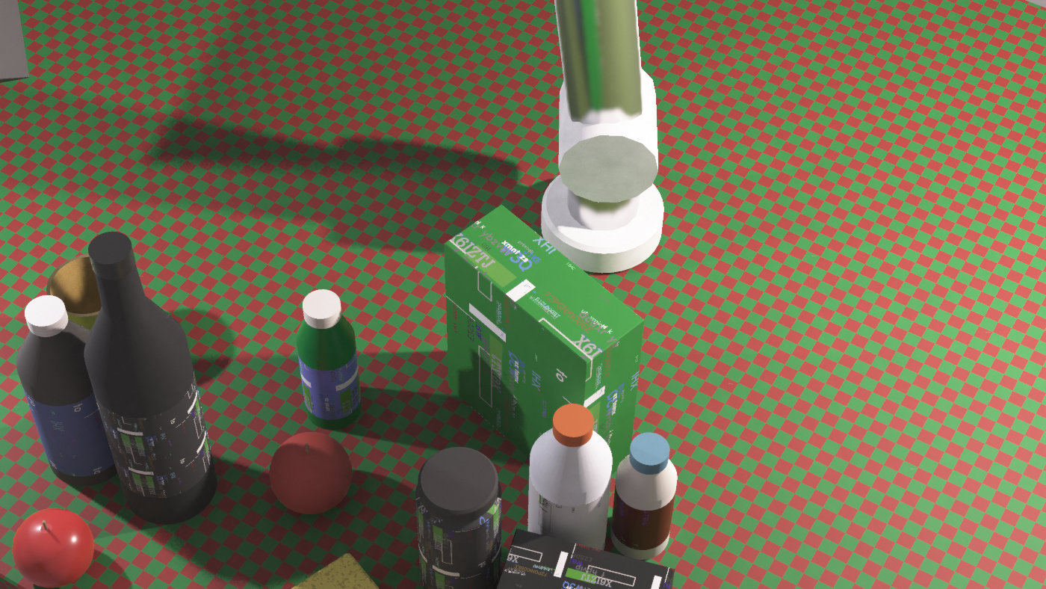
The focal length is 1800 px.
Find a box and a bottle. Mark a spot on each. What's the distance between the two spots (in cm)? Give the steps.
Box: at (536, 335), depth ≈ 136.5 cm
Bottle: at (63, 395), depth ≈ 138.1 cm
Offset in the image plane ≈ 36.7 cm
Depth offset = 138.1 - 136.5 = 1.6 cm
Straight-line distance = sqrt(offset in the image plane^2 + depth offset^2) = sqrt(36.7^2 + 1.6^2) = 36.7 cm
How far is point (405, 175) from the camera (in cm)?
170.3
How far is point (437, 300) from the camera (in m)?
1.607
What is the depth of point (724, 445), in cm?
151.3
